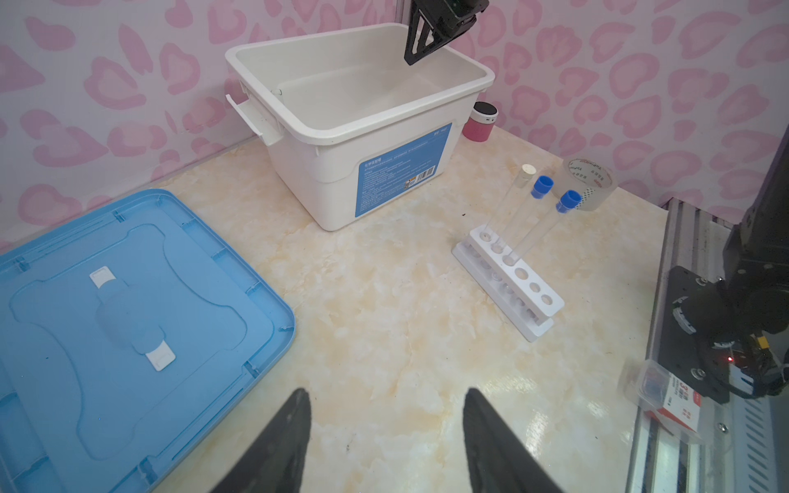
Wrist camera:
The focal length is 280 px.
Input: Which direction should the gripper move sideways to give the white holed rack at (524,296) a wide berth?
Output: left
Input: With the blue lid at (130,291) as the reference, is the white holed rack at (524,296) to its left or right in the image?
Output: right
Input: Would the gripper's fingertips stop short of the blue lid on a forward move of 100 mm?
Output: yes
